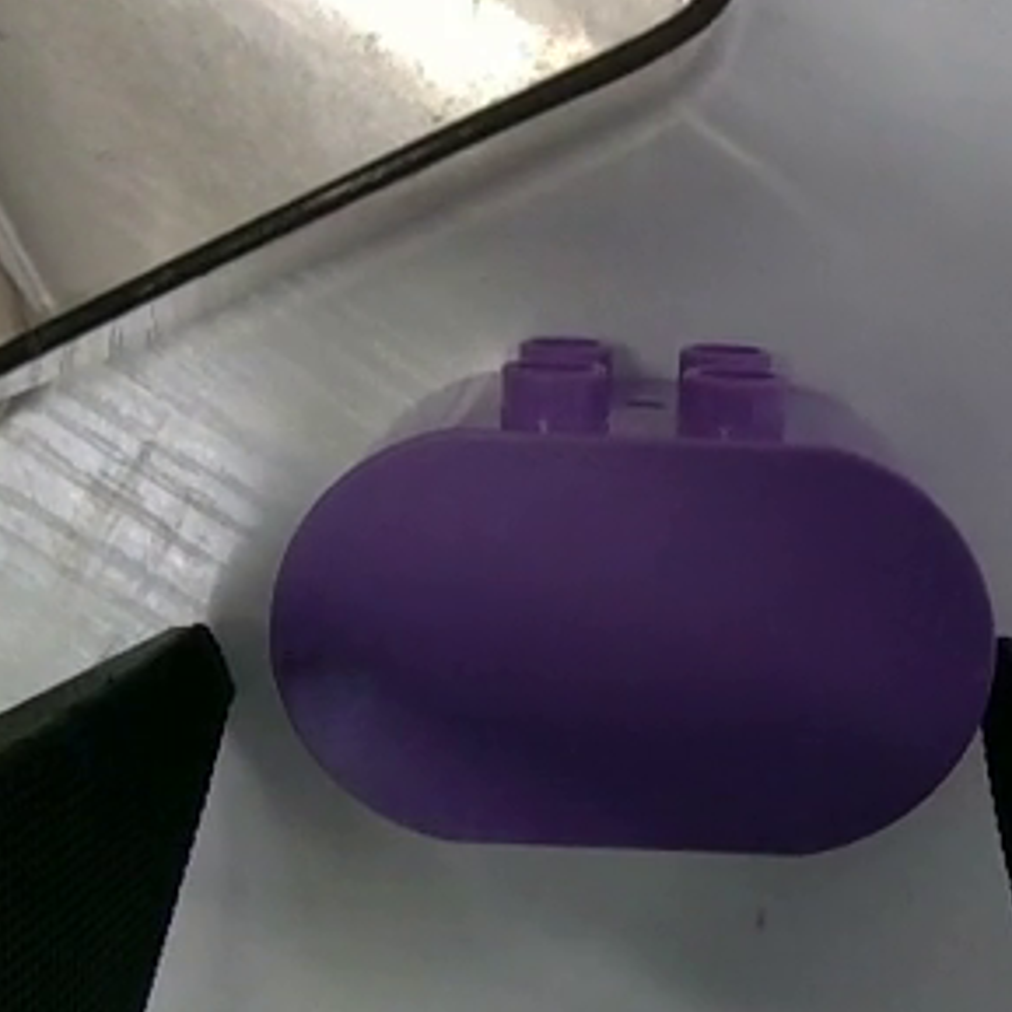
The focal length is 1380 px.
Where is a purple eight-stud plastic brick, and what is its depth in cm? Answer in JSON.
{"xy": [611, 607], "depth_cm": 11.6}
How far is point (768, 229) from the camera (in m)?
0.139
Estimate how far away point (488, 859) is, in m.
0.155
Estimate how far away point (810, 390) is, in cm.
14.0
